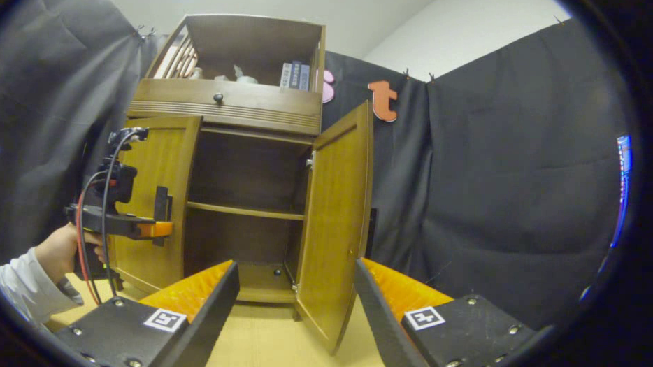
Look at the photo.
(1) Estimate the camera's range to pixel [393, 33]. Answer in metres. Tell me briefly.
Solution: Roughly 1.74 m from the viewpoint.
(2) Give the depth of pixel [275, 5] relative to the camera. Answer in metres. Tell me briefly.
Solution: Roughly 1.44 m.
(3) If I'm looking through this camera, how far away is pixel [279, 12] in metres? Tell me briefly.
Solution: Estimated at 1.55 m.
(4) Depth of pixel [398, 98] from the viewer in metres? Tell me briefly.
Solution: Pixel [398, 98] sits about 1.19 m away.
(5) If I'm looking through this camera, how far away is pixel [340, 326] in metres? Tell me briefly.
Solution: It's 0.29 m away.
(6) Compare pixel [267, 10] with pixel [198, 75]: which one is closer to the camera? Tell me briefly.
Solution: Pixel [198, 75], by the look of it.
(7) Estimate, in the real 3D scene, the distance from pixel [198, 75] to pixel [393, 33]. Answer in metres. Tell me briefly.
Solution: roughly 2.06 m
